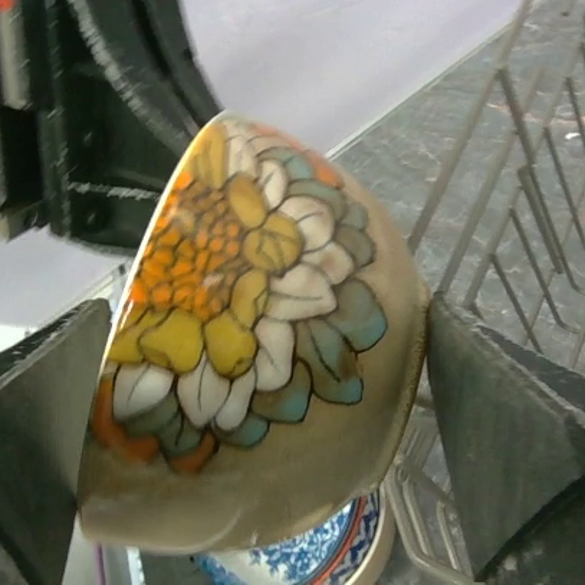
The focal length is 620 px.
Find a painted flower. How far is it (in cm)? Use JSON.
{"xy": [252, 318], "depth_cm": 11.9}
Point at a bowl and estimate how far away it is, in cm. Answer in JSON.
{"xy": [265, 355], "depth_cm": 11.9}
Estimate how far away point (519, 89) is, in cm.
61.1
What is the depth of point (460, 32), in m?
0.735
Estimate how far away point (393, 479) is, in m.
0.273
